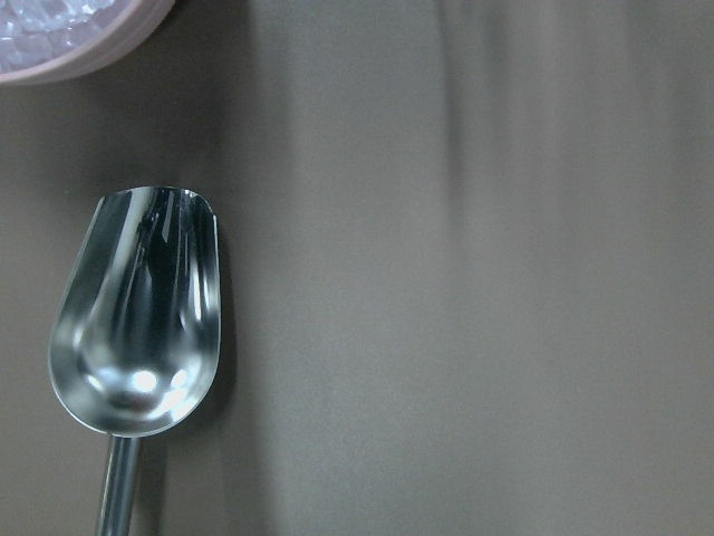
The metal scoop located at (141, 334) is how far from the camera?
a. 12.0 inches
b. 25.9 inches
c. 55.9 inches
a
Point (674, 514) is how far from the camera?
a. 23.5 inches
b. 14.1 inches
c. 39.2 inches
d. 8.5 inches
b
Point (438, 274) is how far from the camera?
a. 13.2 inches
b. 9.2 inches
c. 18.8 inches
a
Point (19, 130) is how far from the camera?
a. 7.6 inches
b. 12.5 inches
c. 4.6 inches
b
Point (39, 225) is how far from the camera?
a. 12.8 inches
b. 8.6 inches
a
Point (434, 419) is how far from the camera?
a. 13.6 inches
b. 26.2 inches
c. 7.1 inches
a
